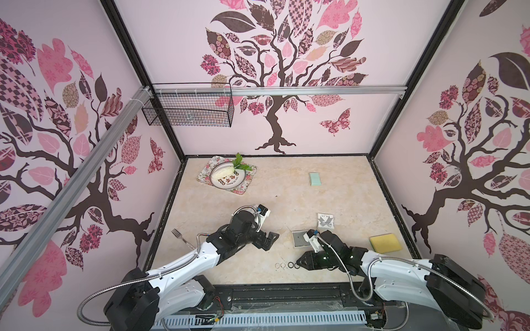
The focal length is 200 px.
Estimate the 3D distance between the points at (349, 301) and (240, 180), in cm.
72.5
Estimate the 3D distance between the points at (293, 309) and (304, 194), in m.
0.515
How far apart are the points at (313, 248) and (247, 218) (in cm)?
30.2
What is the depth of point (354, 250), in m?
0.670
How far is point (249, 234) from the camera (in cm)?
69.4
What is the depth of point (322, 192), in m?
1.066
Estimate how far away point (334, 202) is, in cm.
102.7
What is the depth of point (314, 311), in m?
0.725
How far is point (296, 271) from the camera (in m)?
0.818
